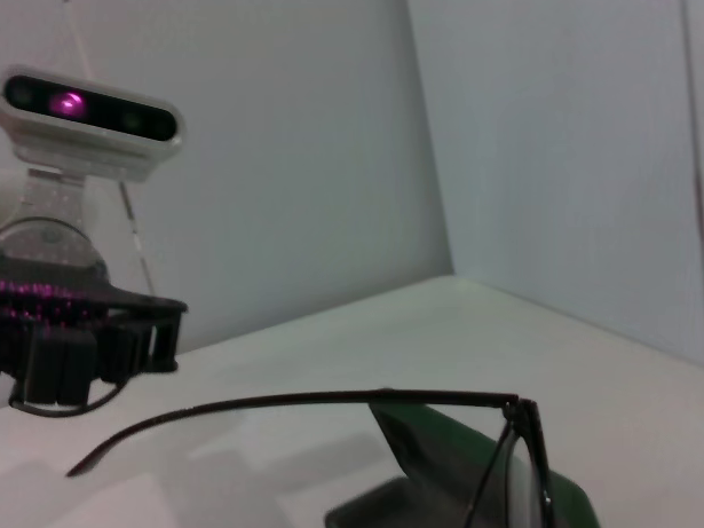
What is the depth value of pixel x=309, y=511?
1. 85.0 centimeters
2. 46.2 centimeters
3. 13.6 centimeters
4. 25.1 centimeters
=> 2
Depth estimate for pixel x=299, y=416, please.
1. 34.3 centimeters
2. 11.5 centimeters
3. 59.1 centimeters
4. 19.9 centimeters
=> 3
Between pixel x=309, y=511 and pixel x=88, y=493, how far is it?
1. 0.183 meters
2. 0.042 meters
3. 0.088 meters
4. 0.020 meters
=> 1
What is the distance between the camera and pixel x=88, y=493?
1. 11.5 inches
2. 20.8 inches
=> 2
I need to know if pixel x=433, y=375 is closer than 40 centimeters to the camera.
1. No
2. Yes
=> 1
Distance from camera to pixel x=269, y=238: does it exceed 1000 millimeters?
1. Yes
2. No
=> 2
